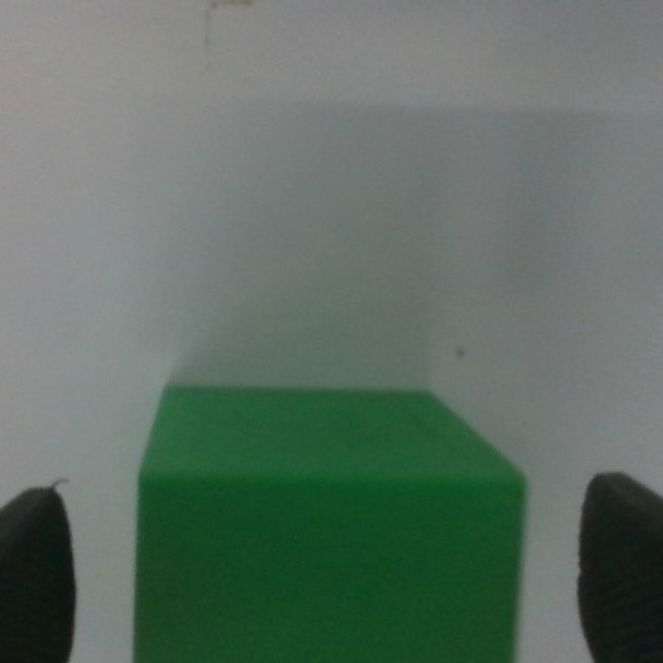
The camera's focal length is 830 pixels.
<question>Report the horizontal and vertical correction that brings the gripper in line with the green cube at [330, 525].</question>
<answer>0.001 m left and 0.006 m up</answer>
